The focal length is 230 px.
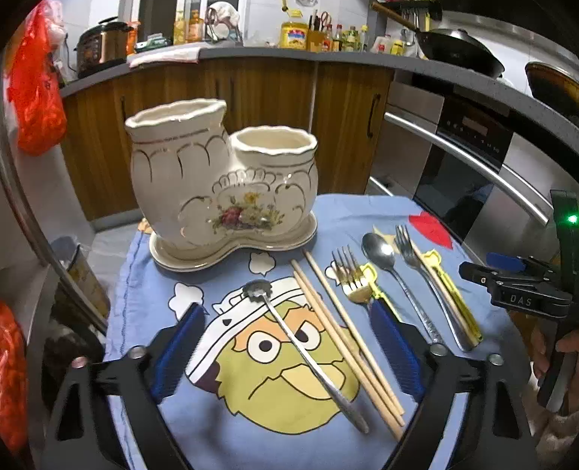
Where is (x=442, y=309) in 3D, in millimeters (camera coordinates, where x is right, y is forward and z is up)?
(170, 205, -81)

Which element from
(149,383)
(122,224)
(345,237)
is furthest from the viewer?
(122,224)

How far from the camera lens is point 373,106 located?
2.035ft

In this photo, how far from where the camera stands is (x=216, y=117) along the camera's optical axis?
0.482ft

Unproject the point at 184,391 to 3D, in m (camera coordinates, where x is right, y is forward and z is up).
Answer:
(-0.079, 0.131, -0.117)

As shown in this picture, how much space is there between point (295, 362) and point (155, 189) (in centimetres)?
17.0

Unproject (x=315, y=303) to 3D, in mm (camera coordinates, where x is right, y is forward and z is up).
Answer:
(24, 207, -63)

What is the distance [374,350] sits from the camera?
172mm

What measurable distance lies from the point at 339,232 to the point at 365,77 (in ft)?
2.117

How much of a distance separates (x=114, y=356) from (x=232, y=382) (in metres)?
0.109

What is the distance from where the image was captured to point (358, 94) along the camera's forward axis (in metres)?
0.669

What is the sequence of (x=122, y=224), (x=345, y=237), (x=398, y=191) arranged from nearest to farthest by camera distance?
1. (x=345, y=237)
2. (x=398, y=191)
3. (x=122, y=224)

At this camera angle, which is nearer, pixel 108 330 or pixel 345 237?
pixel 108 330

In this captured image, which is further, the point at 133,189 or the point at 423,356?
the point at 133,189

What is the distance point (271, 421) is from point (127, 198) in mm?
1160

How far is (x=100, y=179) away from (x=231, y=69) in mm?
772

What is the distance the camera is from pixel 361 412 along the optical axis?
0.425 ft

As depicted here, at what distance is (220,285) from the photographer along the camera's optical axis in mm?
214

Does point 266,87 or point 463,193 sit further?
point 266,87

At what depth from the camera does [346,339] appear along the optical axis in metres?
0.177

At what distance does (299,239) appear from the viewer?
0.240 meters

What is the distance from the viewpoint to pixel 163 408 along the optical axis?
4.56 inches

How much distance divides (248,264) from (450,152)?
0.468 m
